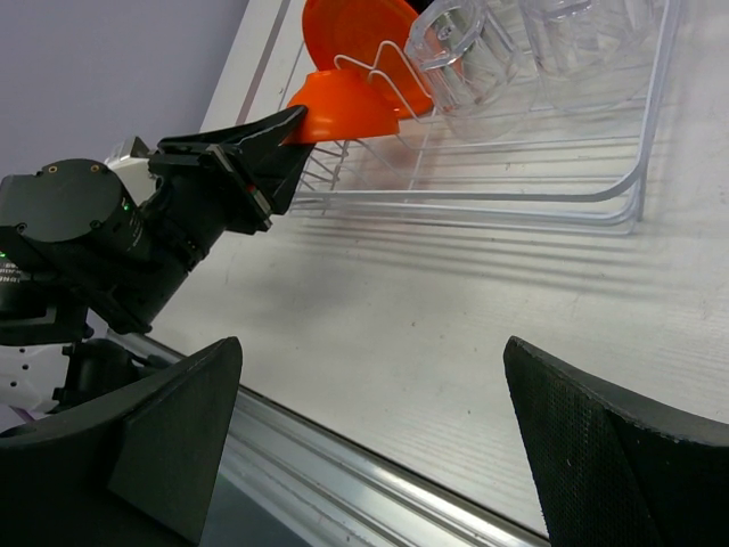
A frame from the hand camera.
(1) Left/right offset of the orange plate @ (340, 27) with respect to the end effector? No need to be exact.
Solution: 30 millimetres to the left
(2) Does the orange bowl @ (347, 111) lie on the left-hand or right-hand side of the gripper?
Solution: left
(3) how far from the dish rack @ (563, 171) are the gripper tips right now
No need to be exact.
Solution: 272 millimetres
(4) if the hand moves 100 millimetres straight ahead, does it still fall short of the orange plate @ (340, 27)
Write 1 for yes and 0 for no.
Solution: 1
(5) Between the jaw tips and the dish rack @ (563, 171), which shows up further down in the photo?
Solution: the jaw tips
